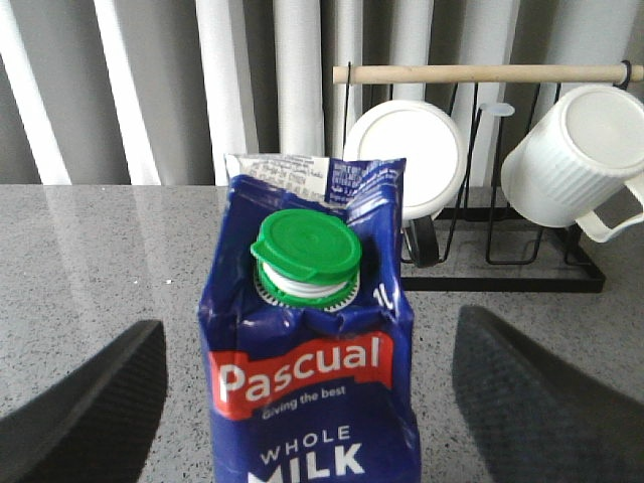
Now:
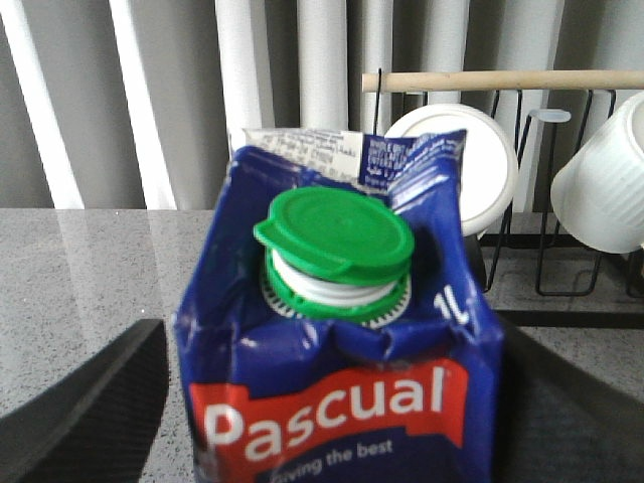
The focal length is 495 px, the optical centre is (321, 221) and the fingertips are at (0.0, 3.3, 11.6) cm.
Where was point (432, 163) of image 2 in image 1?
[378, 189]
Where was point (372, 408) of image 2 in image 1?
[331, 364]
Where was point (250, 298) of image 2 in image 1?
[247, 292]
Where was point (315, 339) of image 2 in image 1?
[292, 320]
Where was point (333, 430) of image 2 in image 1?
[305, 380]
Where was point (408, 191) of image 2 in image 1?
[360, 208]
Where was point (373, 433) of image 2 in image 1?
[332, 381]
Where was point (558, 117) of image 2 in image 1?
[504, 111]
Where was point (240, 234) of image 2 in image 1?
[239, 246]
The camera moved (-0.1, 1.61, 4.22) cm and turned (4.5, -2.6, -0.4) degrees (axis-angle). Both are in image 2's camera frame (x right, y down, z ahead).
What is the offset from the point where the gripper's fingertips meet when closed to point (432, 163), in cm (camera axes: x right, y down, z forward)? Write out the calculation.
Match in image 1: (378, 189)
Lens distortion: small
With the camera's turn undone = (378, 189) rotated by (-4.5, 2.6, 0.4) degrees = (401, 228)
Shift in y = 228 - 163 = 65 px
Pixels from centre = 228 - 221 = 7 px
Depth = (focal length * move down - pixels from centre * move ahead) / shift = (495 * 1.61 - 7 * 4.22) / 65 = (796.95 - 29.54) / 65 = 767.41 / 65 = 11.8 cm
Right of the camera = (x - centre x) * depth / focal length = (432 - 321) * 11.8 / 495 = 2.6 cm
Down from the camera = (y - centre y) * depth / focal length = (163 - 221) * 11.8 / 495 = -1.4 cm
Offset = (right, down, depth) - fingertips = (2.6, -1.4, 11.8) - (0.0, 3.3, 11.6) = (2.6, -4.7, 0.2) cm
Would the fingertips close on that exact spot? no
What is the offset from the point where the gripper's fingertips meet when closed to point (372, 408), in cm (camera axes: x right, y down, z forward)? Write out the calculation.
Match in image 1: (331, 364)
Lens distortion: small
With the camera's turn undone = (331, 364) rotated by (-4.5, 2.6, 0.4) degrees = (353, 408)
Shift in x = 353 - 372 = -19 px
Pixels from centre = 353 - 321 = 32 px
Depth = (focal length * move right - pixels from centre * move ahead) / shift = (495 * (-0.1) - 32 * 4.22) / (-19) = (-49.5 - 135.04) / (-19) = -184.54 / (-19) = 9.7 cm
Right of the camera = (x - centre x) * depth / focal length = (372 - 321) * 9.7 / 495 = 1.0 cm
Down from the camera = (y - centre y) * depth / focal length = (408 - 221) * 9.7 / 495 = 3.7 cm
Offset = (right, down, depth) - fingertips = (1.0, 3.7, 9.7) - (0.0, 3.3, 11.6) = (1.0, 0.4, -1.9) cm
Would the fingertips close on that exact spot? yes
